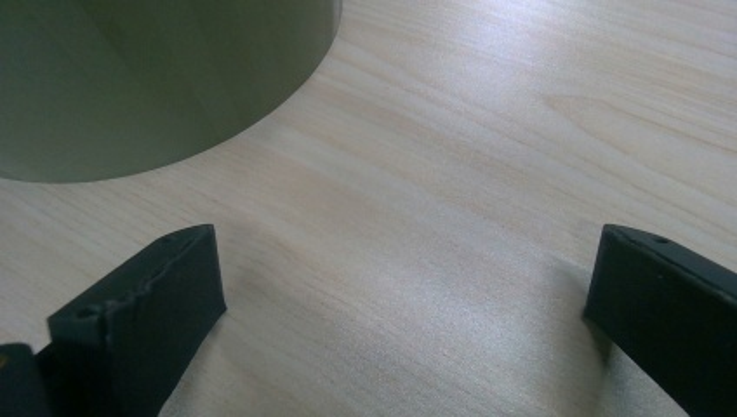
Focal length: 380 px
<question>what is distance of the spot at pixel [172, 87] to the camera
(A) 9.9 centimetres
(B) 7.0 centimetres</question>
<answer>A</answer>
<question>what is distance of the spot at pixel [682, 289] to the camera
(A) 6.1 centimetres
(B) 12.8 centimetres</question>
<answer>A</answer>
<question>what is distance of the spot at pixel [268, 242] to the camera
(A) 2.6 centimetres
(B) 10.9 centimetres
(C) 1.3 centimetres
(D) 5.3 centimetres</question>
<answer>B</answer>
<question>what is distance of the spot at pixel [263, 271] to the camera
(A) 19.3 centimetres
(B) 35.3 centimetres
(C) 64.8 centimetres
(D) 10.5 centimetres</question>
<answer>D</answer>
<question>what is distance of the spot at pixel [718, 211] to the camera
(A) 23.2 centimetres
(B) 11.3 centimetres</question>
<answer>B</answer>
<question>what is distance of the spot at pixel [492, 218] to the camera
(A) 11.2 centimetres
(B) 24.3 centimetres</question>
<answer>A</answer>
